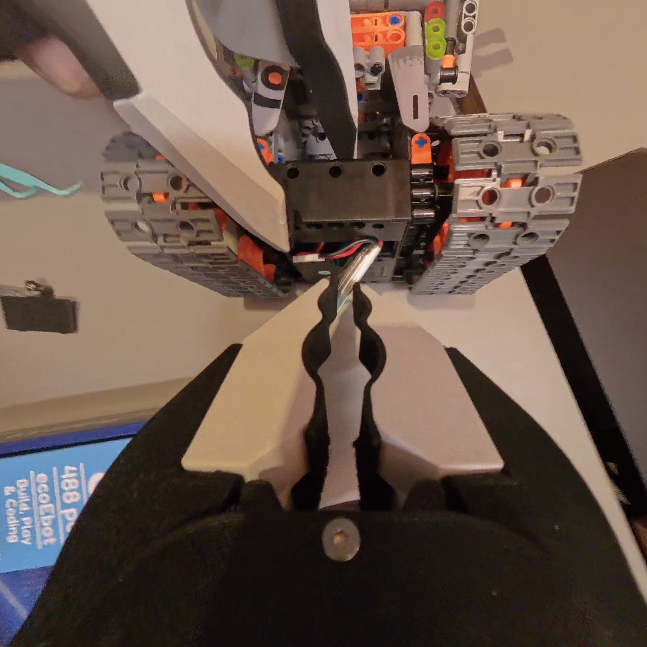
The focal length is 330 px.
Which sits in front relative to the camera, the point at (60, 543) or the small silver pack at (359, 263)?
The small silver pack at (359, 263)
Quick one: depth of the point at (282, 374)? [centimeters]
8.6cm
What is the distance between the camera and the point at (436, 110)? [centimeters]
15.1cm
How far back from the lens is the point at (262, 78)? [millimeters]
130mm
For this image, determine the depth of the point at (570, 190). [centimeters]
9.6cm
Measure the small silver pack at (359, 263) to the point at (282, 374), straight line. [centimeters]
7.1cm
